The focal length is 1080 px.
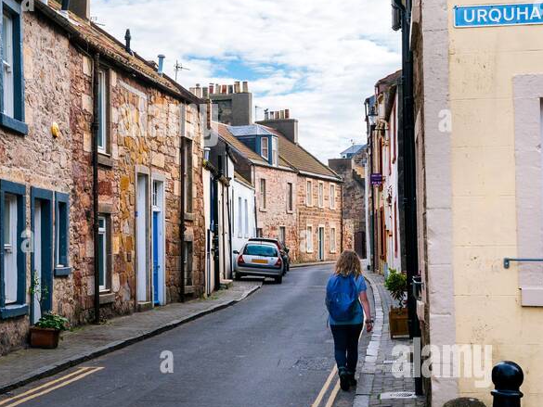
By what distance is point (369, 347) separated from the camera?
1767 centimetres

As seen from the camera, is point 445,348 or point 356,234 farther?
point 356,234

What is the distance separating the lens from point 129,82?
2376cm

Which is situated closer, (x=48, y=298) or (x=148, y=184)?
(x=48, y=298)

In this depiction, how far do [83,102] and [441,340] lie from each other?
1303 centimetres

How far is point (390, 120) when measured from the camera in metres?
31.7

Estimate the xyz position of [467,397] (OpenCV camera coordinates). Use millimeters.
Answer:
(1471, 1465, 8417)

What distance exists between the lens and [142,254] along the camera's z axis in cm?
2509

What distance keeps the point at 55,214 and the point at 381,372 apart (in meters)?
6.73

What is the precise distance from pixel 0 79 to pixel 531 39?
9193 mm

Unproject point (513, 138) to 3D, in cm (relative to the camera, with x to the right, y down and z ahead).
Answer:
(185, -50, 849)

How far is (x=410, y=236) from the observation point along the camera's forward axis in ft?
46.9

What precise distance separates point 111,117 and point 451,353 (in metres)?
14.8

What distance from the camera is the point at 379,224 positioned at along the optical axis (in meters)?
45.4

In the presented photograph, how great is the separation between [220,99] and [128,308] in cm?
4647

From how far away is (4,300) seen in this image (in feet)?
52.0

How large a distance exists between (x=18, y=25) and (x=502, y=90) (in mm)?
9949

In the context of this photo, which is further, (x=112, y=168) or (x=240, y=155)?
(x=240, y=155)

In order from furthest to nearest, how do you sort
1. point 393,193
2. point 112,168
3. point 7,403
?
point 393,193
point 112,168
point 7,403

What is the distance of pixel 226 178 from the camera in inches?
1505

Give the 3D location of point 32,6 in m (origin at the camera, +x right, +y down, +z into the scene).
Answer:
(-3.81, -3.15, 16.86)

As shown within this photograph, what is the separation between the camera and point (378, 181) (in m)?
36.0

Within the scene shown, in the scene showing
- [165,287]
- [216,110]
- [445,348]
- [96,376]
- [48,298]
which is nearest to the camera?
[445,348]
